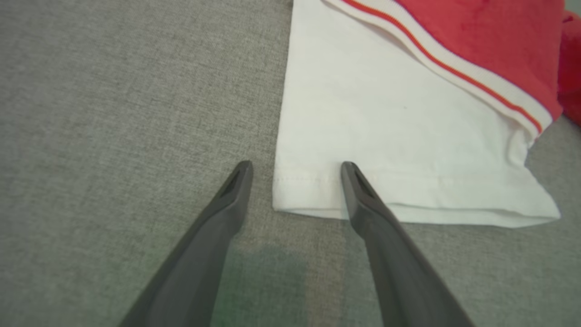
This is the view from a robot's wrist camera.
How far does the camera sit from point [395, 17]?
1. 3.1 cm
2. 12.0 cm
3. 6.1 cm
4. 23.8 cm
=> 2. 12.0 cm
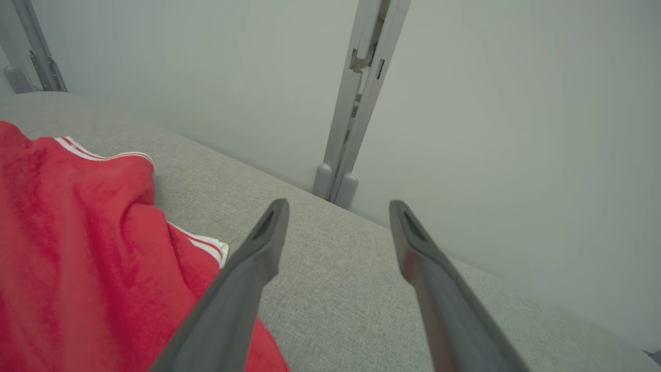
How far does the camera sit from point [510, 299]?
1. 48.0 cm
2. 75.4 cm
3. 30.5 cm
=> 3. 30.5 cm
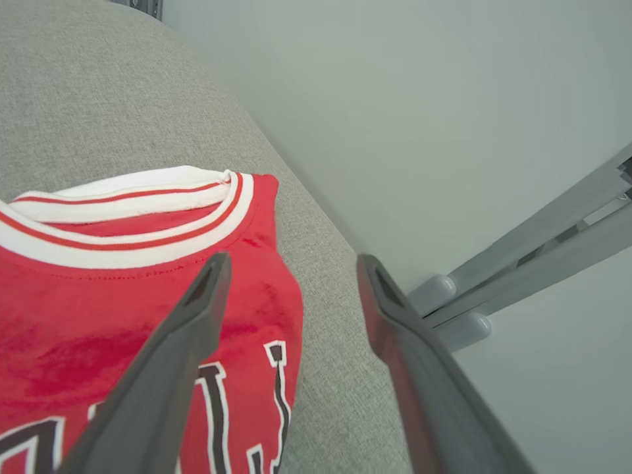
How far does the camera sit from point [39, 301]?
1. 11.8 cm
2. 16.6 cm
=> 1. 11.8 cm
